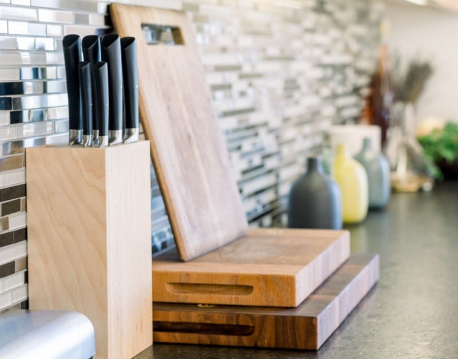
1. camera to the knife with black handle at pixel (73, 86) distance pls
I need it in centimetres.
158.9 centimetres
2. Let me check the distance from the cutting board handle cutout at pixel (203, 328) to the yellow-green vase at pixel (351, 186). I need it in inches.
35.8 inches
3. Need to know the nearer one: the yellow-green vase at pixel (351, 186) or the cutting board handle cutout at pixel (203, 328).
The cutting board handle cutout
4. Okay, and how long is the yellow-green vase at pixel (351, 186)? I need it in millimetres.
155 millimetres
